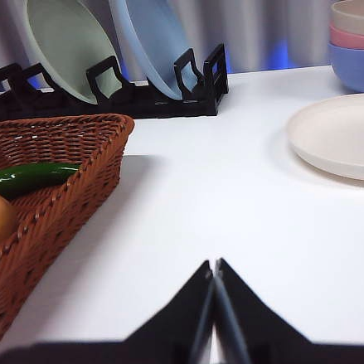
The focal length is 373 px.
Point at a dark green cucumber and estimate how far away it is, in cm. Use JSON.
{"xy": [13, 177], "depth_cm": 37.9}
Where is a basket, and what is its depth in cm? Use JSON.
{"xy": [100, 170], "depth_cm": 34.4}
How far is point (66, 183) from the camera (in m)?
0.296
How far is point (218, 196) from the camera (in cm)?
38.1
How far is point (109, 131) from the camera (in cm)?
42.1
